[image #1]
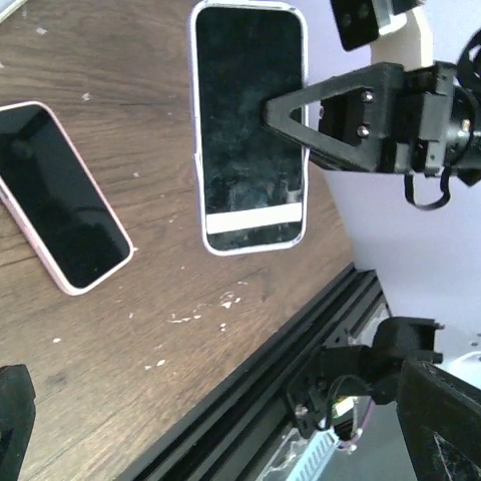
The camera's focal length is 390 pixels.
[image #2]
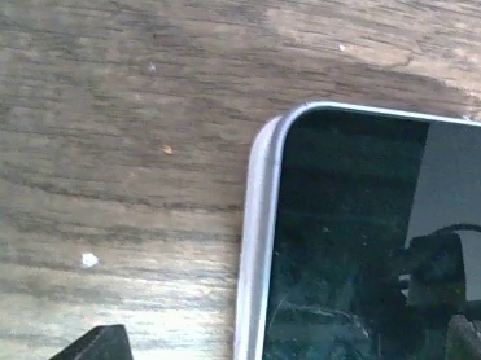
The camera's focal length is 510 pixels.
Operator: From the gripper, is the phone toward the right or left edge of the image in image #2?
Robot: right
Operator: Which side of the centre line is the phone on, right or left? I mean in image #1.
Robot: left
